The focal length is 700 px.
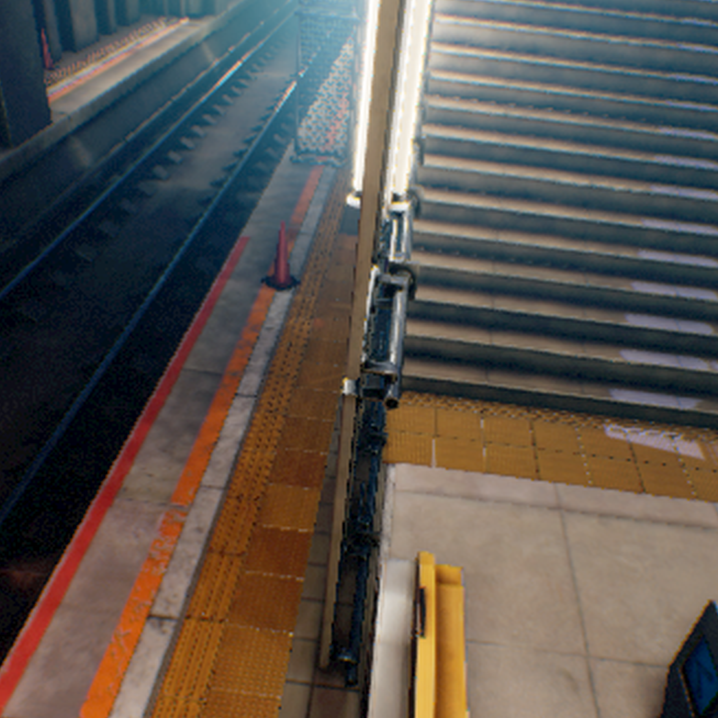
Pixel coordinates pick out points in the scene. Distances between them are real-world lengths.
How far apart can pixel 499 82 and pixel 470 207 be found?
188 centimetres

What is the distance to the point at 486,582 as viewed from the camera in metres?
5.54

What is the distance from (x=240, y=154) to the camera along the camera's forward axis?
17.0m

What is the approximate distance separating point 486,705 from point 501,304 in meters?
4.40

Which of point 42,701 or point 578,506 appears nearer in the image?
point 42,701

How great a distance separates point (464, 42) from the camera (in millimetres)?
9278

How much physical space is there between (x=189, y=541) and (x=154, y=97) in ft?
52.4

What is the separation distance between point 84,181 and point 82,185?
143mm

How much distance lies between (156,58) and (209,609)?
1755cm

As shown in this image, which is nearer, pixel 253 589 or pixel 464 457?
pixel 253 589

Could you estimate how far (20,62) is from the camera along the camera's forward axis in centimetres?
1256

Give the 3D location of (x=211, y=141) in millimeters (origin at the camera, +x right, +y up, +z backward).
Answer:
(-3642, 5308, -17768)

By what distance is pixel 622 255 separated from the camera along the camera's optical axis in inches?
317

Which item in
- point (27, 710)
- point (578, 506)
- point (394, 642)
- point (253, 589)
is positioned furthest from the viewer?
point (578, 506)

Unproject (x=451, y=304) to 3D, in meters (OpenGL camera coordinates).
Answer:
(1.01, 0.58, -7.79)

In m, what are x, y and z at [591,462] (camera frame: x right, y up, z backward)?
(2.30, -1.04, -6.89)

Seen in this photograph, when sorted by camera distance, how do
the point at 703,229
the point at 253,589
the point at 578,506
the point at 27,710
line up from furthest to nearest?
the point at 703,229 > the point at 578,506 > the point at 253,589 > the point at 27,710

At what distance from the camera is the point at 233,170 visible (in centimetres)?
1614

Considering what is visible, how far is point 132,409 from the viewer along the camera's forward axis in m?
8.87

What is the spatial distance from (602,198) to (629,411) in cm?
262

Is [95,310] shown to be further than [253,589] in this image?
Yes

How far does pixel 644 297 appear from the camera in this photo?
7.95m

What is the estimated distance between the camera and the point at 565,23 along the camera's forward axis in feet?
30.8
